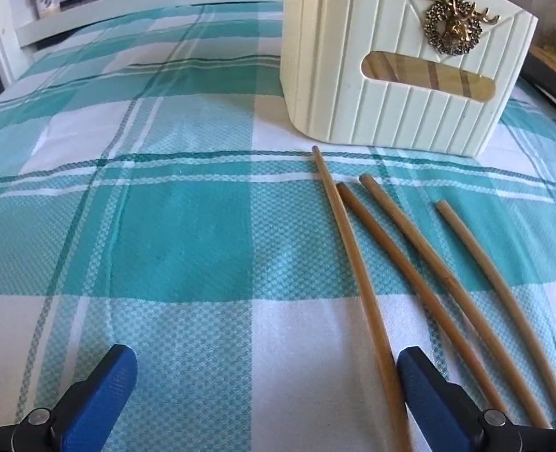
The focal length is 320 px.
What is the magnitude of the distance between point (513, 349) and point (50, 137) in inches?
13.12

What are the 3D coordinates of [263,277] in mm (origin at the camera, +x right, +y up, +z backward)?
(-6, -21, -133)

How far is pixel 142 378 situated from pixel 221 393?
0.100ft

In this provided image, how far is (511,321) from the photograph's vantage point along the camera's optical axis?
0.402 ft

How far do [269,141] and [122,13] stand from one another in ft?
1.834

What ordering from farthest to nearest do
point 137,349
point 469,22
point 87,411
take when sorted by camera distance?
point 469,22
point 137,349
point 87,411

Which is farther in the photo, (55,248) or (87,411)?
(55,248)

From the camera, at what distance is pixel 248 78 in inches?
10.21

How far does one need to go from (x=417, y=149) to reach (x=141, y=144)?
0.184 metres

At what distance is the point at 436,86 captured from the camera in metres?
0.166

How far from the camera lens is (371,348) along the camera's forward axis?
11.3cm

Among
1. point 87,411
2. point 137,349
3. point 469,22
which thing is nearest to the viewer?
point 87,411

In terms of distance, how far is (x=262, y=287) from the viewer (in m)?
0.129

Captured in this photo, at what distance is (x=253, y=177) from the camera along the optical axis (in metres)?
0.173

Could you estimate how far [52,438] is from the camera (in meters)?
0.051

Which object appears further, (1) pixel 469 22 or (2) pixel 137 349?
(1) pixel 469 22

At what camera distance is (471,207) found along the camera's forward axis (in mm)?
171

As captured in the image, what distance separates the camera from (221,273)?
13.2 cm

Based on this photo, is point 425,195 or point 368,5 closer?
point 368,5

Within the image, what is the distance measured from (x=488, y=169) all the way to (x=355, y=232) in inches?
5.53

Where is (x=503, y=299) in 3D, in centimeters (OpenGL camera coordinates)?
(11.4, -3.3, -12.9)

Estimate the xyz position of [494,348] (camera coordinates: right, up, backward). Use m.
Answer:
(0.097, -0.051, -0.111)

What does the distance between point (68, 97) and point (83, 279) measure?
233 mm
